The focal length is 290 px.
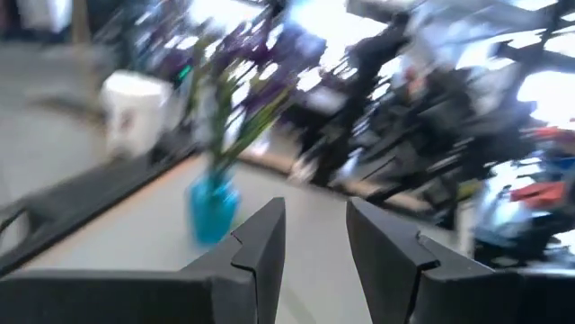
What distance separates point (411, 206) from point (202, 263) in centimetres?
86.6

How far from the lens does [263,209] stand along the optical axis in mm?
93

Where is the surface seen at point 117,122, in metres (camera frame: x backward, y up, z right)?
(-2.285, 0.332, -1.366)

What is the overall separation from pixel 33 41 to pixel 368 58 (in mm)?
5067

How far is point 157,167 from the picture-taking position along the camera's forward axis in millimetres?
646

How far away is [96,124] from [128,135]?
2.328ft

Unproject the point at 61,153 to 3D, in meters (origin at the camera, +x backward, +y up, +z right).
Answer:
(-2.155, 0.086, -1.711)

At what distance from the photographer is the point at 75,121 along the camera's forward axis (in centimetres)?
266.3

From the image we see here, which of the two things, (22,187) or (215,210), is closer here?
(215,210)

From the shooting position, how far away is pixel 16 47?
12.764 ft

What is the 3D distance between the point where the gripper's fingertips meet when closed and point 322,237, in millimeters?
500

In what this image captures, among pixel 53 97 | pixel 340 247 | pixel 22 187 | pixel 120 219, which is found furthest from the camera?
pixel 53 97

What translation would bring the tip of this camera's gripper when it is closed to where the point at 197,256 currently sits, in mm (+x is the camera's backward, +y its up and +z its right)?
(-343, -124, -155)

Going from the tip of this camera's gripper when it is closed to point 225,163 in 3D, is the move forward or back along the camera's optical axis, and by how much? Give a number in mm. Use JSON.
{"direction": "forward", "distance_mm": 340}

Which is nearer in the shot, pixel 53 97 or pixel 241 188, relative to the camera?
pixel 241 188

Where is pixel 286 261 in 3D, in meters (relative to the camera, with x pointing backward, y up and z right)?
(-0.498, -0.165, -0.006)

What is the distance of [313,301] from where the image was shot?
0.437 meters

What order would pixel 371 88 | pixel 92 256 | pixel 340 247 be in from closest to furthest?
pixel 92 256, pixel 340 247, pixel 371 88

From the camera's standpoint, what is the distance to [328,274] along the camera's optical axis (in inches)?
19.64

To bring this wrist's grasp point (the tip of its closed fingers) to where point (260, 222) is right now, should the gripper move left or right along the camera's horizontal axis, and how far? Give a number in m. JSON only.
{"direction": "left", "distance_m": 0.018}

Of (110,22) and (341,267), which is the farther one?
(110,22)

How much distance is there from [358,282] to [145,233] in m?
0.365

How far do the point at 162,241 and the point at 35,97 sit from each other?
3475mm

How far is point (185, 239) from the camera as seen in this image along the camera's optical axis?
481 mm

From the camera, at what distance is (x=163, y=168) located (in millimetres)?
661

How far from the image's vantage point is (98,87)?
3.596m

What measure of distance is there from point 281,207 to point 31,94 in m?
3.940
